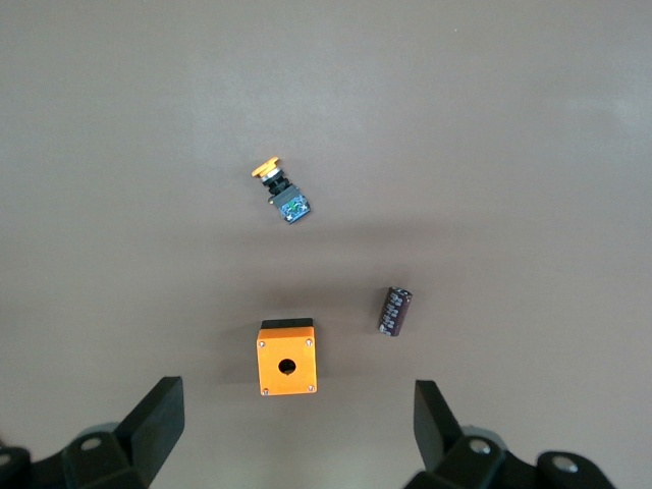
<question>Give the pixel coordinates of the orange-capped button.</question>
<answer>x=281, y=193</answer>
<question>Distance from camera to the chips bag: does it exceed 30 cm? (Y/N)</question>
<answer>No chips bag in view</answer>
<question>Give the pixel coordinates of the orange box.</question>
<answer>x=285, y=360</answer>
